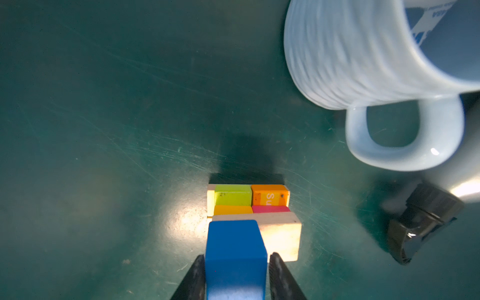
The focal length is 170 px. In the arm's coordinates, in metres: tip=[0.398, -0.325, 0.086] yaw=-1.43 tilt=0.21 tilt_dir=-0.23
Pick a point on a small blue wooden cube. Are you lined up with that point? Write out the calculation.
Small blue wooden cube: pixel (235, 253)
Where the gripper would land: (235, 263)
Error right in the image: about 0.000 m
Error up in the image: about 0.012 m
Image right, in the arm's axes = (cos(yaw), sin(yaw)) = (cos(-1.43), sin(-1.43)) = (0.140, -0.990)
Image up, in the arm's axes = (-sin(yaw), cos(yaw)) = (0.990, 0.140)
Move = error right * image right + error up * image up = 0.000 * (0.140, -0.990) + 0.012 * (0.990, 0.140) = (0.012, 0.002) m
Target = tip + move = (0.398, -0.325) + (0.012, 0.002) = (0.410, -0.323) m
Length of the move = sqrt(0.012^2 + 0.002^2) = 0.012 m
Lined up (within 0.02 m)? 0.012 < 0.02, so yes
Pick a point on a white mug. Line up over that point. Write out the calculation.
White mug: pixel (359, 64)
Where the gripper would land: (235, 263)
Error right in the image: about 0.055 m
Error up in the image: about 0.095 m
Image right, in the arm's axes = (cos(yaw), sin(yaw)) = (cos(-1.43), sin(-1.43)) = (0.140, -0.990)
Image up, in the arm's axes = (-sin(yaw), cos(yaw)) = (0.990, 0.140)
Move = error right * image right + error up * image up = 0.055 * (0.140, -0.990) + 0.095 * (0.990, 0.140) = (0.102, -0.041) m
Target = tip + move = (0.398, -0.325) + (0.102, -0.041) = (0.500, -0.366) m
Length of the move = sqrt(0.102^2 + (-0.041)^2) = 0.110 m
Lined up before the move (within 0.02 m)? 0.110 >= 0.02, so no
